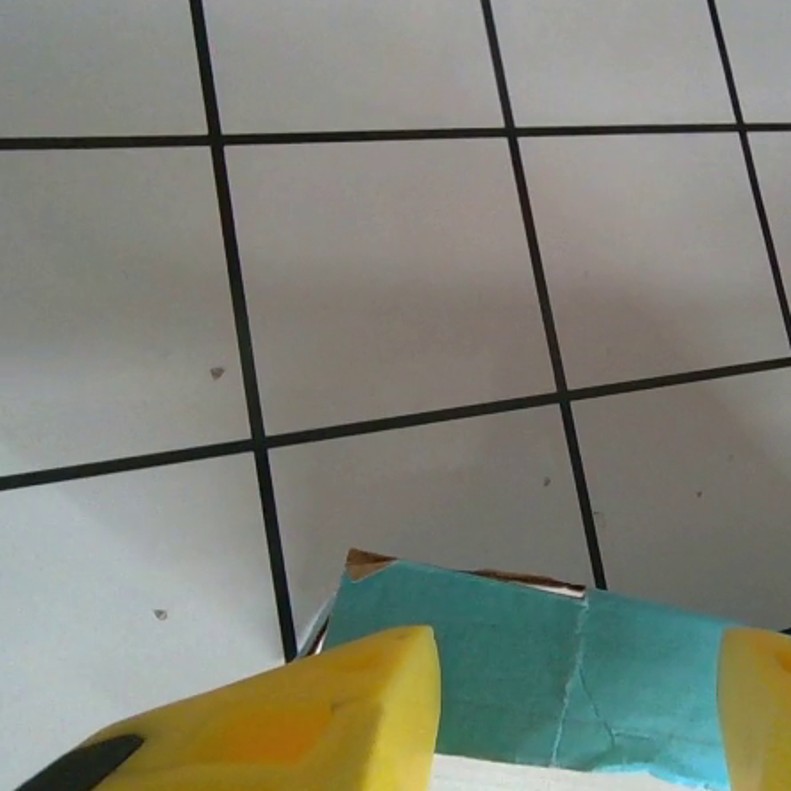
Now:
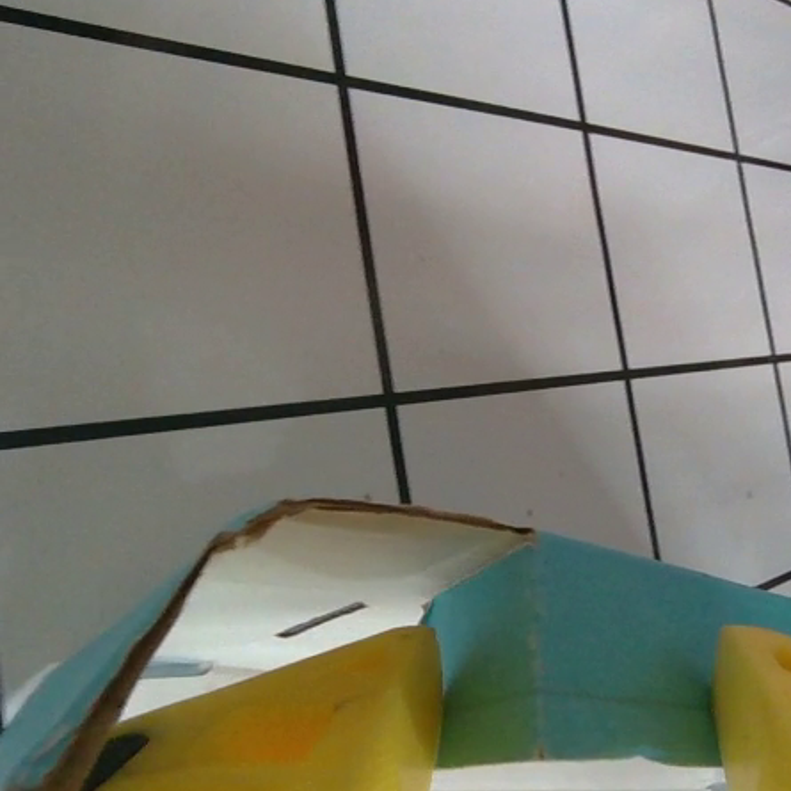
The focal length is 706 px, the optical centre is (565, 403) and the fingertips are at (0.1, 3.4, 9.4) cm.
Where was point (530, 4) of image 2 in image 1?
[681, 23]
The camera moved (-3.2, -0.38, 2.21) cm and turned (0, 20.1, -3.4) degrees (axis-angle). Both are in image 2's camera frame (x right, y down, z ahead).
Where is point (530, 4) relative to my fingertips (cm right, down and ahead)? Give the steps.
In image 1: (681, 23)
Lens distortion: small
Corrected for the turn = (681, 23) rotated by (0, -20.1, 3.4) degrees = (453, 24)
Shift in x = 453 - 530 = -77 px
Pixels from centre = 453 - 565 = -112 px
Depth = (focal length * move right - pixels from centre * move ahead) / shift = (706 * (-3.2) - (-112) * 2.21) / (-77) = (-2259.2 - (-247.52)) / (-77) = -2011.68 / (-77) = 26.1 cm
Right of the camera = (x - centre x) * depth / focal length = (530 - 565) * 26.1 / 706 = -1.3 cm
Down from the camera = (y - centre y) * depth / focal length = (4 - 403) * 26.1 / 706 = -14.8 cm
Offset = (right, down, depth) - fingertips = (-1.3, -14.8, 26.1) - (0.1, 3.4, 9.4) = (-1.4, -18.2, 16.7) cm
If I closed now, would that point be between the fingertips? no
